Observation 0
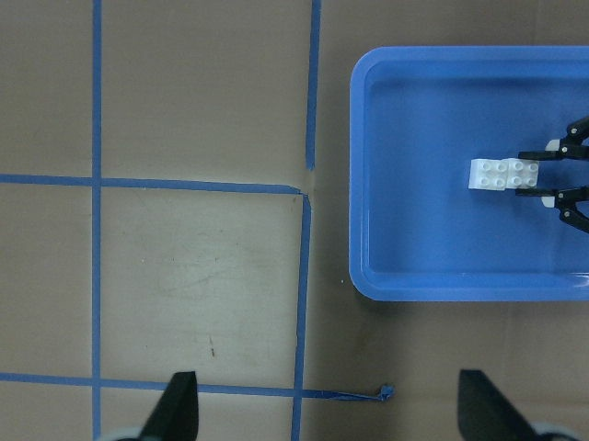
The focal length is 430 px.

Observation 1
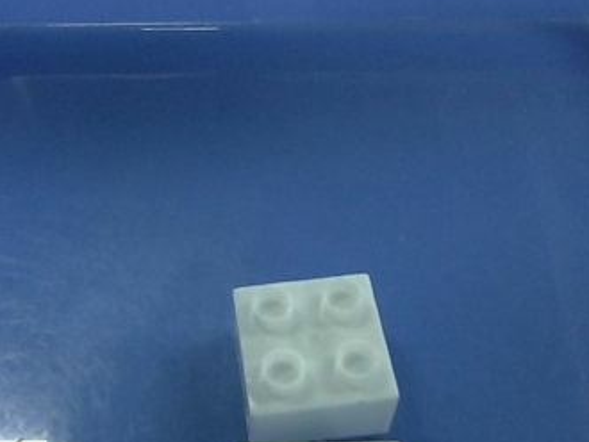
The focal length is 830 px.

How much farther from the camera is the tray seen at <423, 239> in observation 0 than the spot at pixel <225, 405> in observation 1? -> 29 centimeters.
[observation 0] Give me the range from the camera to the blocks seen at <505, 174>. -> ~45 centimeters.
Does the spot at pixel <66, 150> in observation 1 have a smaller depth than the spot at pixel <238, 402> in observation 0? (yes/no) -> Yes.
